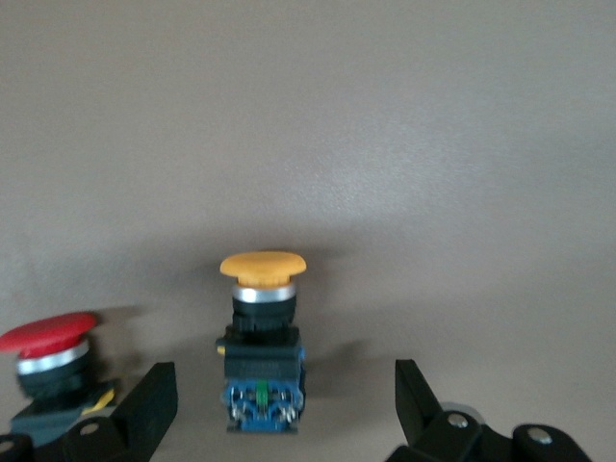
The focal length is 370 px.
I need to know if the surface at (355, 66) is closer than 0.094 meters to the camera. no
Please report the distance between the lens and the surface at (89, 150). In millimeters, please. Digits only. 198
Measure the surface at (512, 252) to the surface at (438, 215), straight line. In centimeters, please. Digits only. 4.4
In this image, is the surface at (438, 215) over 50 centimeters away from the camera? no
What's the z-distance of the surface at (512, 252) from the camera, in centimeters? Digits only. 19.5
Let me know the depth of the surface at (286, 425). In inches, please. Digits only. 6.8
